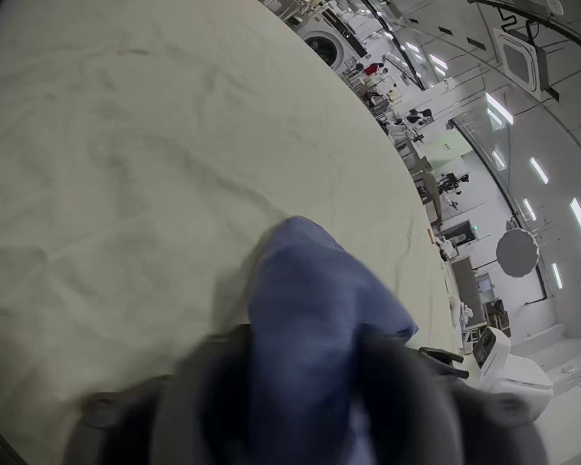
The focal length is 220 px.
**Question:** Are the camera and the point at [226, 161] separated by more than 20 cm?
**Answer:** Nope.

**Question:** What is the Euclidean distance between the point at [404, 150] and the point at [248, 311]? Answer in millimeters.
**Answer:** I get 7327 mm.

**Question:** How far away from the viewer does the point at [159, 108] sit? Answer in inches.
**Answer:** Roughly 4.2 in from the viewpoint.

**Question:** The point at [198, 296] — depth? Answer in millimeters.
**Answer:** Its depth is about 91 mm.

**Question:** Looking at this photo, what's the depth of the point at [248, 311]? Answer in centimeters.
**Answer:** Roughly 10.0 cm from the viewpoint.

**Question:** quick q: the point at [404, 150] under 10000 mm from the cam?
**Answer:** Yep.

